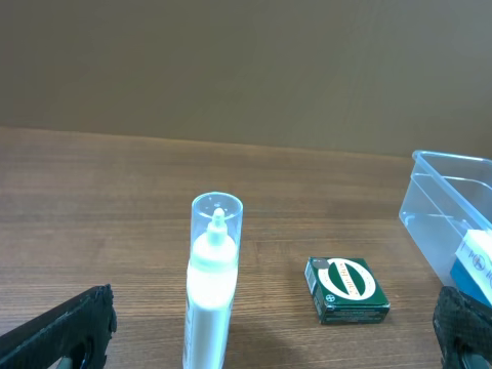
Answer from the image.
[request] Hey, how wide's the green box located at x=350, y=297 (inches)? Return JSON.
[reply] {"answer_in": 3}
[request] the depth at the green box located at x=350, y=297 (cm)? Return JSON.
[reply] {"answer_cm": 30}
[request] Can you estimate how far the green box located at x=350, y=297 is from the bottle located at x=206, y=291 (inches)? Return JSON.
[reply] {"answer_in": 7}
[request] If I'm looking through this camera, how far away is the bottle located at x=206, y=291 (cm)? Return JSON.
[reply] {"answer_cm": 18}
